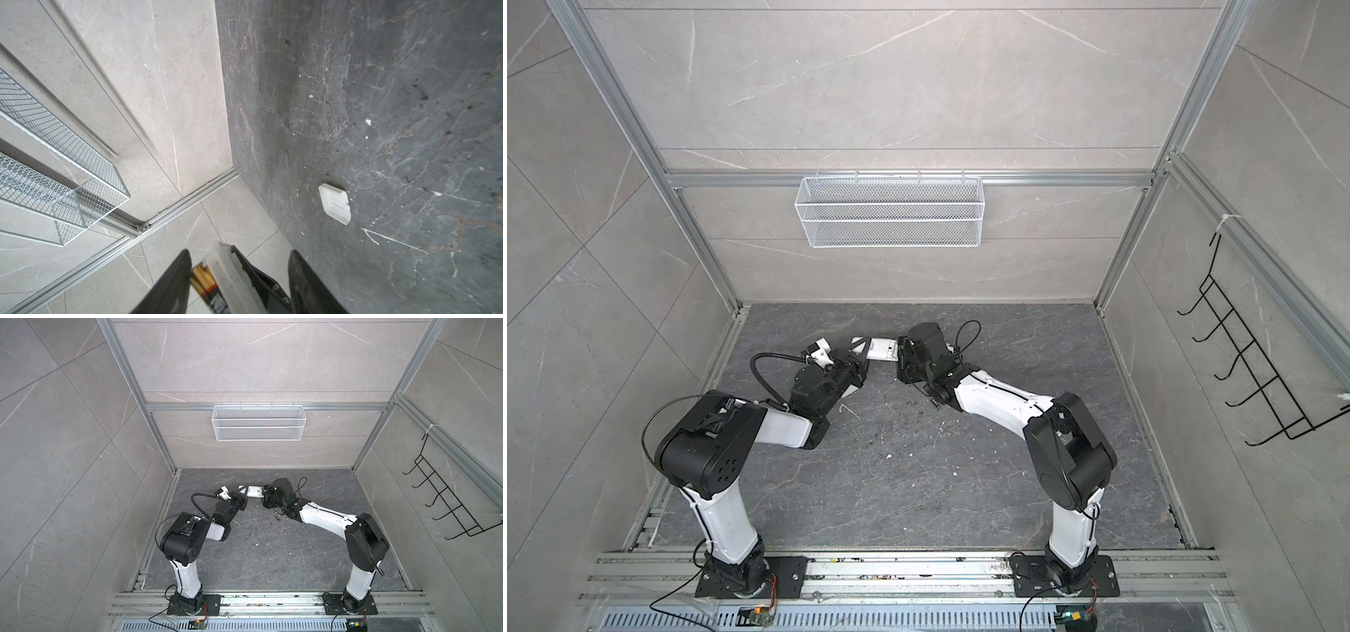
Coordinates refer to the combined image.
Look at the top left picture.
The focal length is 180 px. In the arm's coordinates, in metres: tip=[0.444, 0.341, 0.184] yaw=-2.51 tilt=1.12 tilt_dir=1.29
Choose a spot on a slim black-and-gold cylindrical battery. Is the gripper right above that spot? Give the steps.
Slim black-and-gold cylindrical battery: pixel (204, 279)
Where the gripper would land: (417, 122)
Offset right in the picture ≈ -0.001 m
Offset up in the picture ≈ 0.016 m, after correcting for the viewing angle (in raw pixels, the point is below the landing spot)
Picture right, in the arm's axes = (cos(yaw), sin(yaw)) = (cos(-2.51), sin(-2.51)) = (-0.807, -0.590)
Picture up, in the arm's axes = (-sin(yaw), cos(yaw)) = (0.590, -0.807)
Move = offset right · picture right + offset up · picture up = -0.001 · (-0.807, -0.590) + 0.016 · (0.590, -0.807) = (0.010, -0.012) m
Target = tip + move = (0.444, 0.341) + (0.010, -0.012) = (0.454, 0.329) m
Length of the move = √(0.010² + (-0.012)²) = 0.016 m
Lined up (within 0.02 m)? 0.016 < 0.02, so yes
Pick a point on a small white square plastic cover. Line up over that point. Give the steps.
Small white square plastic cover: pixel (334, 204)
Where the gripper would land: (417, 122)
Offset right in the picture ≈ 0.017 m, after correcting for the viewing angle (in raw pixels, the point is left of the landing spot)
Offset up in the picture ≈ -0.148 m
Picture right, in the arm's axes = (cos(yaw), sin(yaw)) = (cos(-2.51), sin(-2.51)) = (-0.807, -0.590)
Picture up, in the arm's axes = (-sin(yaw), cos(yaw)) = (0.590, -0.807)
Move = offset right · picture right + offset up · picture up = 0.017 · (-0.807, -0.590) + (-0.148) · (0.590, -0.807) = (-0.101, 0.109) m
Target = tip + move = (0.444, 0.341) + (-0.101, 0.109) = (0.343, 0.450) m
Length of the move = √((-0.101)² + 0.109²) = 0.149 m
Lined up to begin with (within 0.02 m)? 0.149 ≥ 0.02, so no
